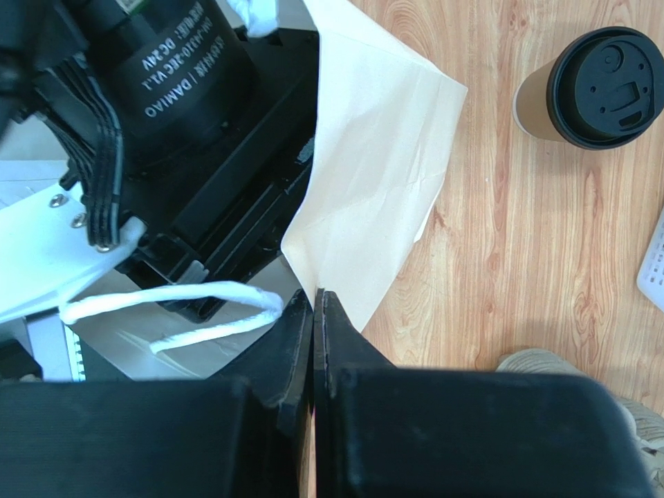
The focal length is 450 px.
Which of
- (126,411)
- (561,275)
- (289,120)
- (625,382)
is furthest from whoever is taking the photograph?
(625,382)

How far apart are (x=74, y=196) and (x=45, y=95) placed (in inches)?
1.70

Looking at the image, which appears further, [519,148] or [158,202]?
[519,148]

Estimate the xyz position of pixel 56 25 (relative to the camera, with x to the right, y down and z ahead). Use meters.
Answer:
(-0.061, -0.050, 0.095)

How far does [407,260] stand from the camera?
450 millimetres

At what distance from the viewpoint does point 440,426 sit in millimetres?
32

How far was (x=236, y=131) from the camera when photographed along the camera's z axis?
13.2cm

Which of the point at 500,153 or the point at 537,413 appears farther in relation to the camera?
the point at 500,153

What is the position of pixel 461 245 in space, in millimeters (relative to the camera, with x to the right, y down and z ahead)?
(130, -4, 453)

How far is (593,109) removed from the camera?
1.094ft

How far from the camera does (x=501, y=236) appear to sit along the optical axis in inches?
17.93

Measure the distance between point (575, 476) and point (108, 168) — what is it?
12.7 centimetres

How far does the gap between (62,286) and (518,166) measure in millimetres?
419

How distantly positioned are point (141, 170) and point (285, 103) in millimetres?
47

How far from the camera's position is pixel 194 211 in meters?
0.127

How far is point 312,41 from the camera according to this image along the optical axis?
0.472 ft

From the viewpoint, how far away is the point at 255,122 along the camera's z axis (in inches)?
5.22

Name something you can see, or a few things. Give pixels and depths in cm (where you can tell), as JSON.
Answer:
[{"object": "bag", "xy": [375, 155]}, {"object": "table", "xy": [521, 228], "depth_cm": 45.6}, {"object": "matt plastic lid", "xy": [609, 88], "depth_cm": 33.3}]
